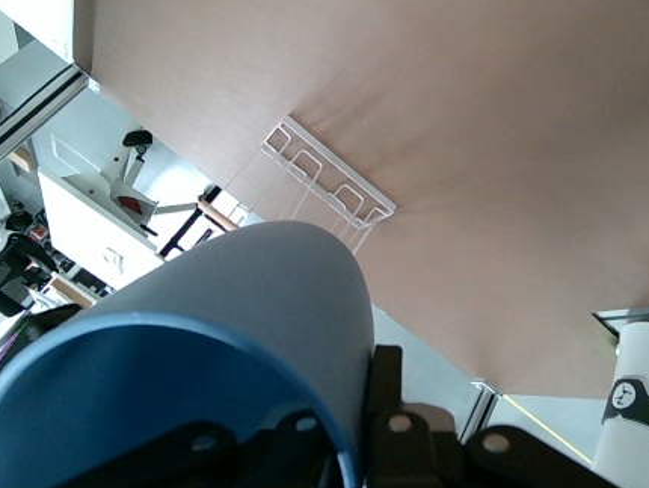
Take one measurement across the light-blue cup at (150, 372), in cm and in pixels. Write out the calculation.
Actual size ≈ 7.7 cm
Opposite edges: (3, 370), (365, 375)
Size in pixels = √((365 − 3)² + (375 − 370)²) = 362 px
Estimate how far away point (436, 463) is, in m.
0.110
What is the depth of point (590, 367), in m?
1.049
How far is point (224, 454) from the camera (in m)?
0.108
